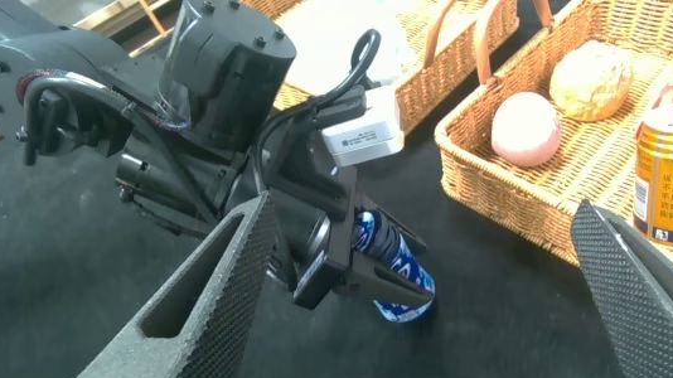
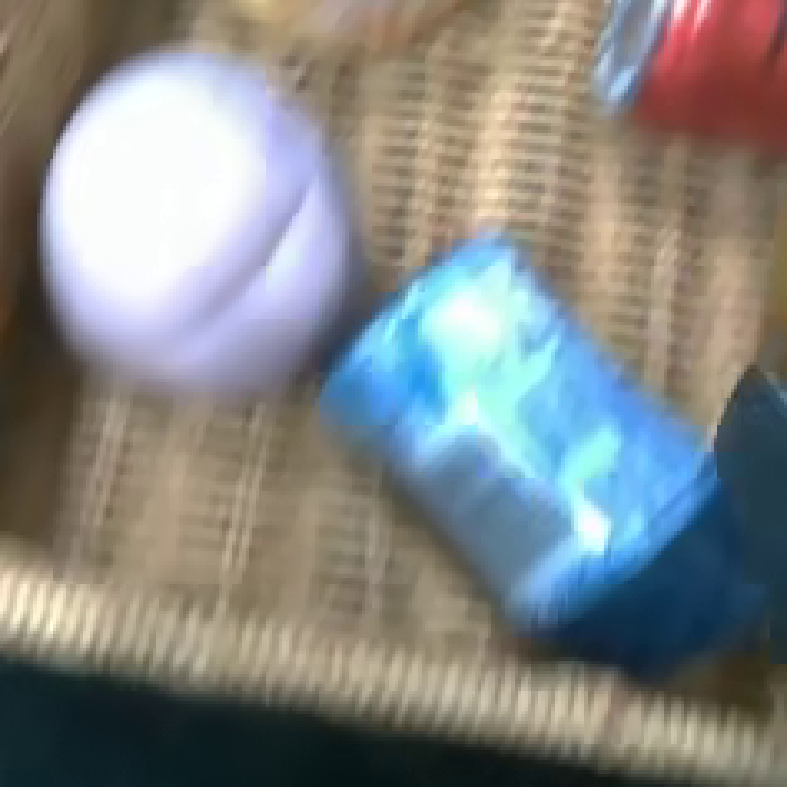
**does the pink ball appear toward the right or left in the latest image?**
left

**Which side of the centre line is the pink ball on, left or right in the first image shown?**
right

